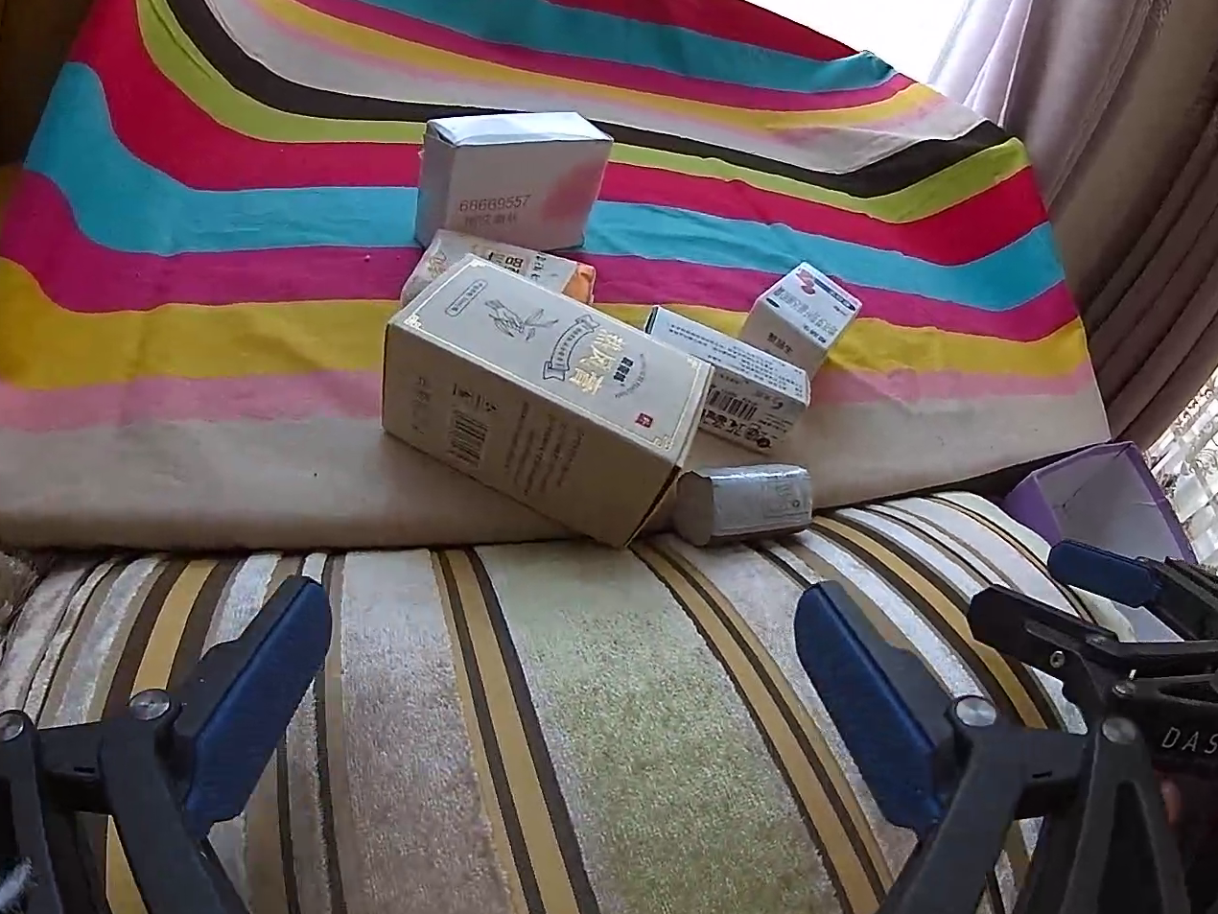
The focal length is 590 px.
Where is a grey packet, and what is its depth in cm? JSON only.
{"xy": [744, 503], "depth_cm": 19.2}
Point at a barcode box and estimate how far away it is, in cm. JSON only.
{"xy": [749, 379], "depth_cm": 22.3}
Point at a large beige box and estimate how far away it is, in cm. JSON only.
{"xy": [543, 403], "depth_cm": 16.6}
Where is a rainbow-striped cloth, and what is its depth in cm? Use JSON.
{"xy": [207, 211], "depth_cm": 26.5}
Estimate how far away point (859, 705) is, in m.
0.078
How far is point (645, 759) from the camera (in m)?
0.115
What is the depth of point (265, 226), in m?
0.267
